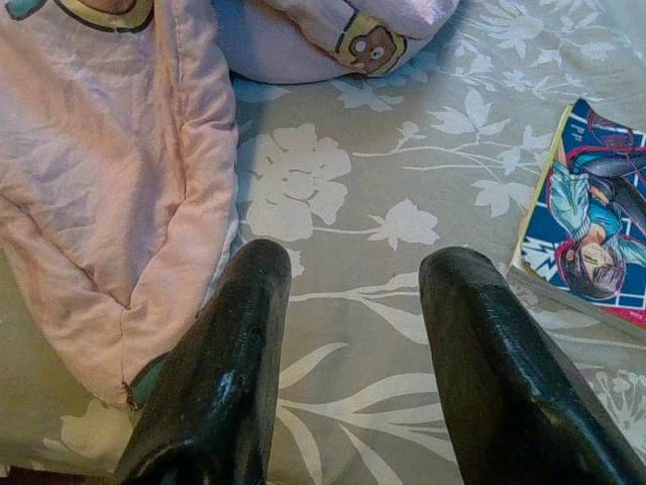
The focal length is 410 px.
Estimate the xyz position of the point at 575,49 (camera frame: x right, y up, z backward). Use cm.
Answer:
(27.1, 21.5, -44.2)

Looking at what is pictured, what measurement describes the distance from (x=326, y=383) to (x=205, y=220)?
5.44 inches

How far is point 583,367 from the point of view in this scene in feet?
0.911

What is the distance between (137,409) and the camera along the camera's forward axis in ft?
0.823

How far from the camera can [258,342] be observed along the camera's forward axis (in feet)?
0.213

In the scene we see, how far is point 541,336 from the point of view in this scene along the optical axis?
66mm

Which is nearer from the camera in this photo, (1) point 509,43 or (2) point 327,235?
(2) point 327,235

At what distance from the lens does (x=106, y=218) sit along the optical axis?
0.877 feet

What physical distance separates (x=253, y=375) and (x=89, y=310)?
0.234 metres

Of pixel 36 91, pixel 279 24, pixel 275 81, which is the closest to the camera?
pixel 36 91

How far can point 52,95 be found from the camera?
0.942 ft

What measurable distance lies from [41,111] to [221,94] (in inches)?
4.88

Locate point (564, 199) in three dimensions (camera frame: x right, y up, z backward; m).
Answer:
(0.193, 0.037, -0.331)

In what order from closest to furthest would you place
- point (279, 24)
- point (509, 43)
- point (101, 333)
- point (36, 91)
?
point (101, 333), point (36, 91), point (279, 24), point (509, 43)

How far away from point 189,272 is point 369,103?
229mm

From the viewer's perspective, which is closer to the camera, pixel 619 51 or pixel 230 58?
pixel 230 58

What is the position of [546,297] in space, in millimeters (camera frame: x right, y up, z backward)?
(160, -38, -297)

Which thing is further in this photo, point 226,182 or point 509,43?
point 509,43

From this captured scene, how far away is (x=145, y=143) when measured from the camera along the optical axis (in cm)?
30.2

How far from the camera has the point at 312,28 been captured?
0.329 m

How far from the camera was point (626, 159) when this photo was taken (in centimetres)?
36.0

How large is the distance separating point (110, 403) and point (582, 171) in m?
0.400

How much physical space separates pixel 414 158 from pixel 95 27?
10.54 inches
